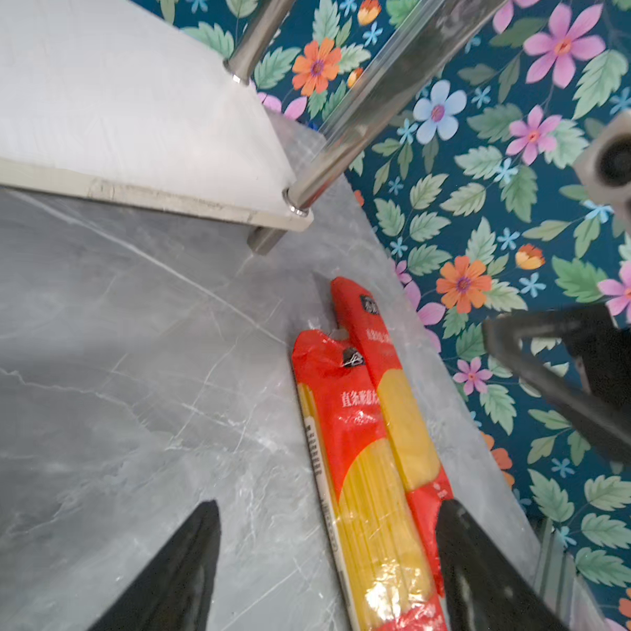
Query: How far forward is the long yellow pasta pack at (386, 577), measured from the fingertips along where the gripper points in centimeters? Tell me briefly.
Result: 8.7 centimeters or so.
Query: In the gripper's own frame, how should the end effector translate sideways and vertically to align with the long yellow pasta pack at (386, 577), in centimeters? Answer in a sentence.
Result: Go 4.1 centimeters right and 18.1 centimeters down.
